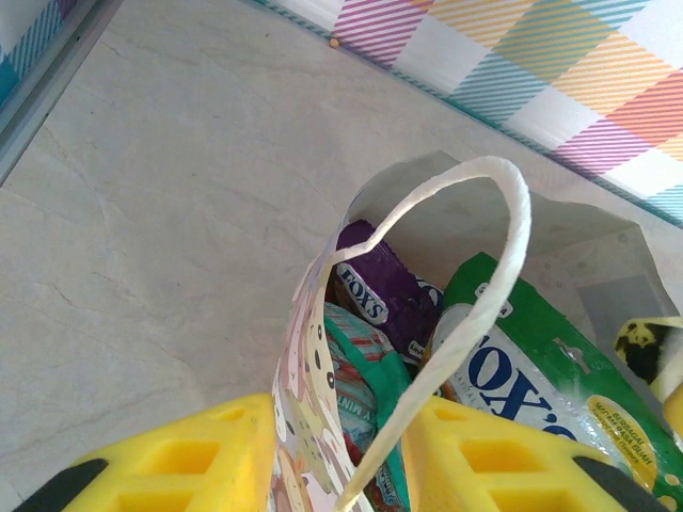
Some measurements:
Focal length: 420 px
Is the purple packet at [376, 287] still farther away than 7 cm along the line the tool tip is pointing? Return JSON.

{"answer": true}

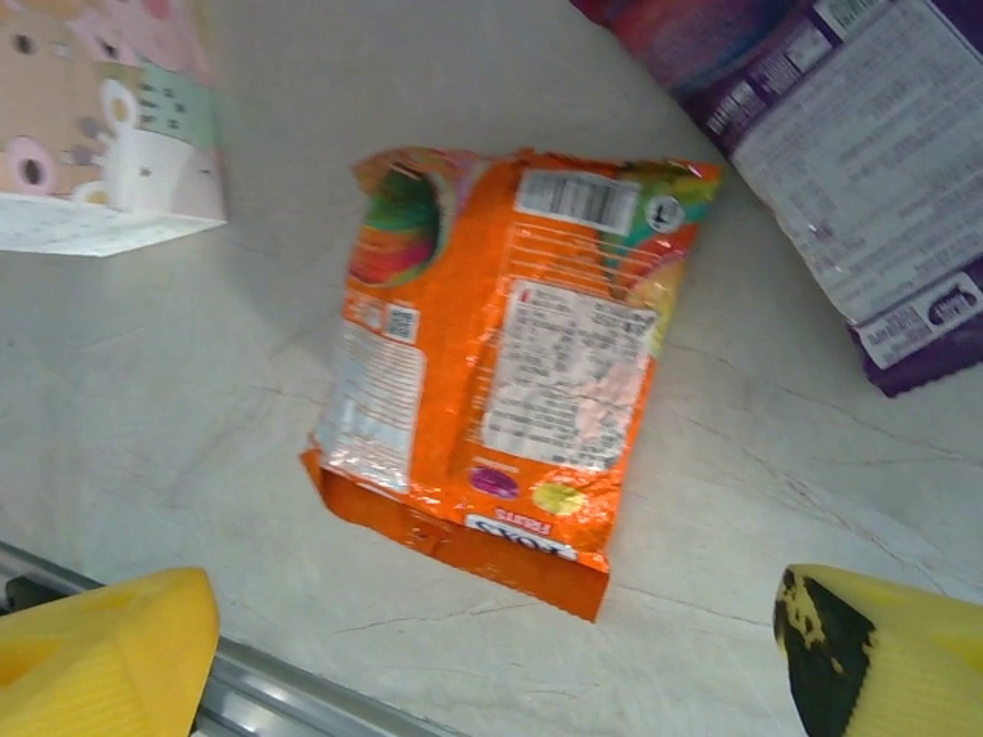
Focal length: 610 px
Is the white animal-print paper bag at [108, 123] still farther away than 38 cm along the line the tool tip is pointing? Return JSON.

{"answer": false}

